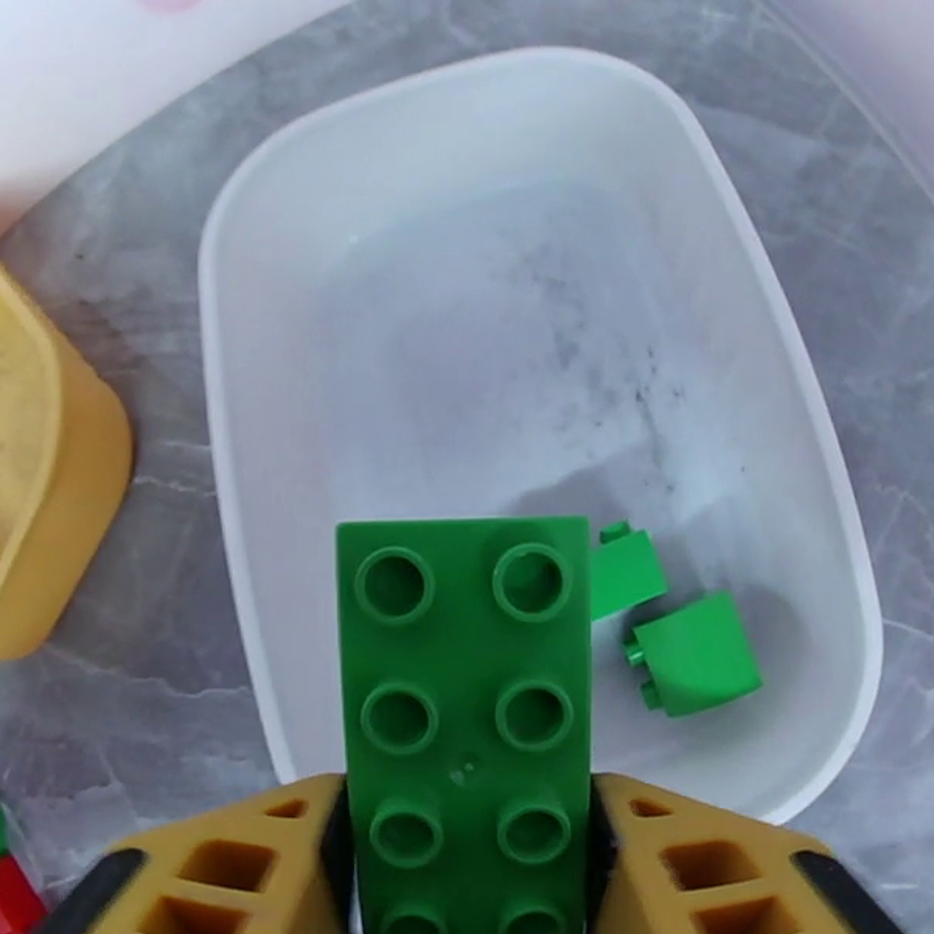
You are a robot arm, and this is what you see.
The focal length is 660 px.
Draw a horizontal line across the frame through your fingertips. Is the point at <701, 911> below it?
Yes.
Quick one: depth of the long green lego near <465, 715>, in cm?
7.6 cm.
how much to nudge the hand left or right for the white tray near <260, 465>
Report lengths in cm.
Close to 6.2 cm to the left.
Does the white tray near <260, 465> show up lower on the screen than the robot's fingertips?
No.
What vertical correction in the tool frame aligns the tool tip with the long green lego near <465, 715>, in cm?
Approximately 2.4 cm up.
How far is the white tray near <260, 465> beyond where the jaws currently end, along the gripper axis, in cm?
Estimated 11.2 cm.
